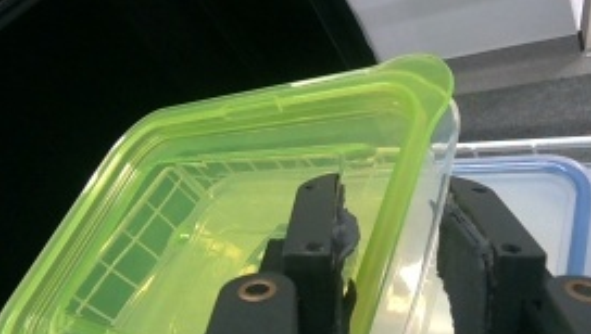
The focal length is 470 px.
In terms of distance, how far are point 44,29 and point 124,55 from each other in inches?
6.98

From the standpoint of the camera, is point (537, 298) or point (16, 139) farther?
point (16, 139)

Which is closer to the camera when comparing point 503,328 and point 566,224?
point 503,328

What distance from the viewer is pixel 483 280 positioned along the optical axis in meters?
0.073

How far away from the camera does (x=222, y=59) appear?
138.6 cm

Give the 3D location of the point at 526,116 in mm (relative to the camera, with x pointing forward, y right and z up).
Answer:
(1439, 739, 164)

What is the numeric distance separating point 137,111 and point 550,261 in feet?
4.025

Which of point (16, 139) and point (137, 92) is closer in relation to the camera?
point (16, 139)

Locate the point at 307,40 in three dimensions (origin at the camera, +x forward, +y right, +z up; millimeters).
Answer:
(1390, 40, 367)

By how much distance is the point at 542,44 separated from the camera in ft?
5.218

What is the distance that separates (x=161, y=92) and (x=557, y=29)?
4.226ft

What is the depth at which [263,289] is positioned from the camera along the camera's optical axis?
0.074m

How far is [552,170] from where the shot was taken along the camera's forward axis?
15.1cm

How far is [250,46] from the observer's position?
141.8 centimetres

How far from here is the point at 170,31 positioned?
128.2 cm

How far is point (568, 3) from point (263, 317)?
68.51 inches

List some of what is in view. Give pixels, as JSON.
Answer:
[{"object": "green tub", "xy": [218, 243]}]

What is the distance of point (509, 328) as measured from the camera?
73 millimetres
